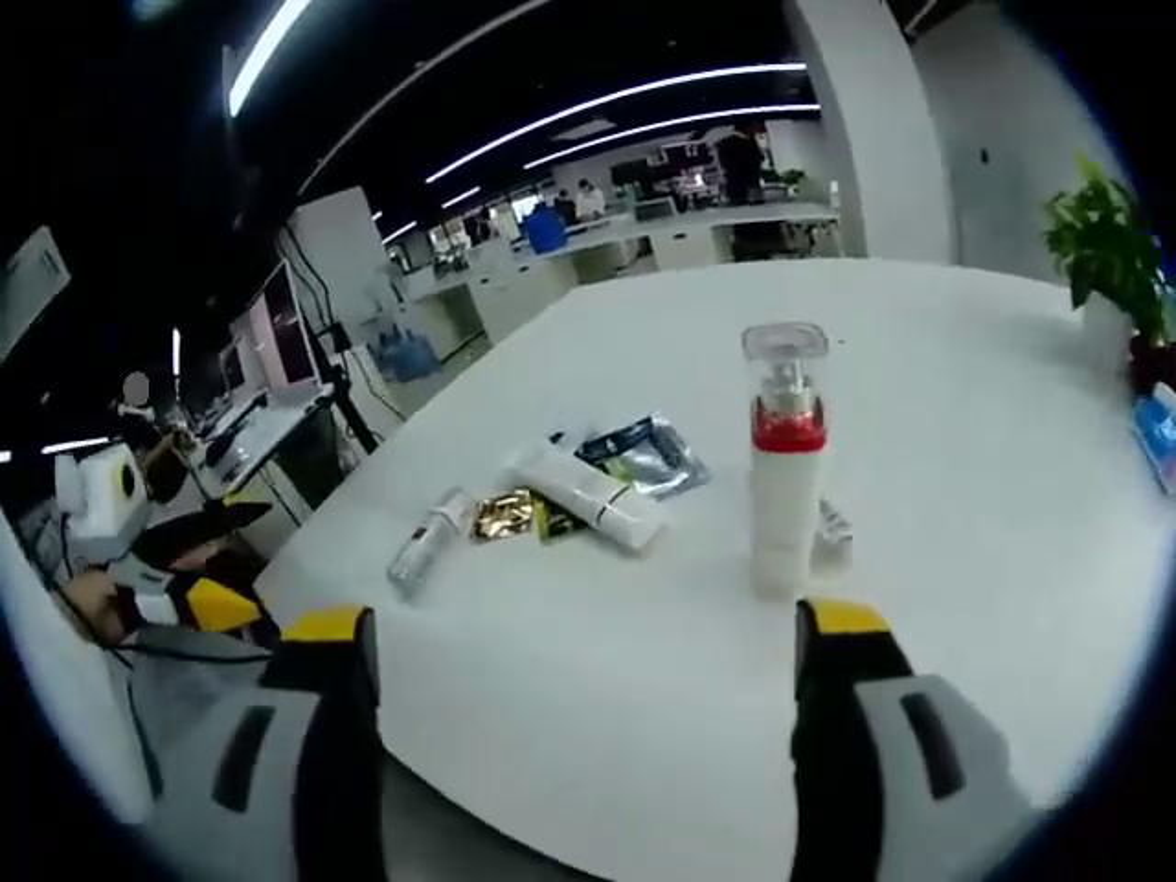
**Question:** To bring the white tube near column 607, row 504 into the middle of the view after focusing on the bottle near column 791, row 432, should I tell the operator to pan left or right?
**Answer:** left

**Question:** If you stood facing the lens, would the white tube be on your right compared to the bottle near column 791, row 432?
**Answer:** yes

**Question:** Moving the white tube and the bottle near column 791, row 432 only sideways so that one eclipses the other as seen from the camera, which gets eclipsed, the bottle near column 791, row 432 or the white tube?
**Answer:** the white tube

**Question:** Stretching a string straight from the camera to each, which of the white tube or the bottle near column 791, row 432 needs less string?
**Answer:** the bottle

